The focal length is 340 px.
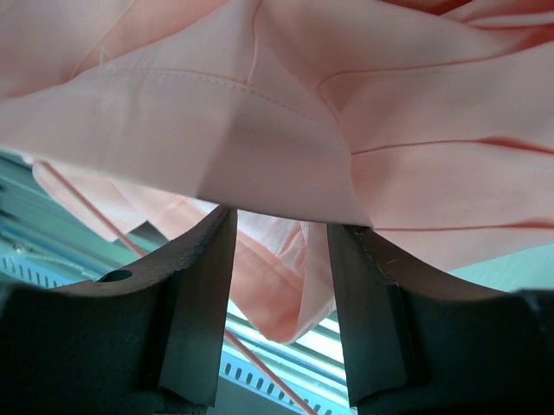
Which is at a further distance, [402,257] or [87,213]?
[87,213]

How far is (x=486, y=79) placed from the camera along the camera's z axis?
0.16 metres

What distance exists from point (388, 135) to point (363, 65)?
4.0 cm

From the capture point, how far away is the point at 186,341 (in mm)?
84

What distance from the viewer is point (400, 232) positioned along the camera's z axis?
19.8 centimetres

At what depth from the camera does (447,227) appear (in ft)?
0.63

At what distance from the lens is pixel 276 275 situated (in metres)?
0.24

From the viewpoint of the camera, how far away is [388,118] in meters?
0.18

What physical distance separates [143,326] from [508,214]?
7.70 inches

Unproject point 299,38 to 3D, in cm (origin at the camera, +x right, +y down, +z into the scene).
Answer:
(1.1, -8.2, 16.5)

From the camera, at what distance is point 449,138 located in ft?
0.60

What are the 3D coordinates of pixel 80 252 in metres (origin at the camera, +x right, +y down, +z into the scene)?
(-0.200, 0.048, 0.338)

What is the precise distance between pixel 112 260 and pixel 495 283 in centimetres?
32.0

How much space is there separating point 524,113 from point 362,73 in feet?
0.27

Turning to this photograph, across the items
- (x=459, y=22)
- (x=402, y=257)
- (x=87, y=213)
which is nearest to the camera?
(x=402, y=257)

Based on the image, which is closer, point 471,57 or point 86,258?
point 471,57

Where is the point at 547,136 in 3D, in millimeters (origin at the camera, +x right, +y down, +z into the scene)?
(132, -33, 161)

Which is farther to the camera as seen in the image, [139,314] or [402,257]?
[402,257]

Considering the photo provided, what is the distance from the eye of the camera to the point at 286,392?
30.1 centimetres

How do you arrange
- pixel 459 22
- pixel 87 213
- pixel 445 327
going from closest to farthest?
pixel 445 327 → pixel 459 22 → pixel 87 213

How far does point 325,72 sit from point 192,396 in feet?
0.51

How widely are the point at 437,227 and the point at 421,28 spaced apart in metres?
0.11

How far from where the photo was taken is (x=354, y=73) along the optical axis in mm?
176
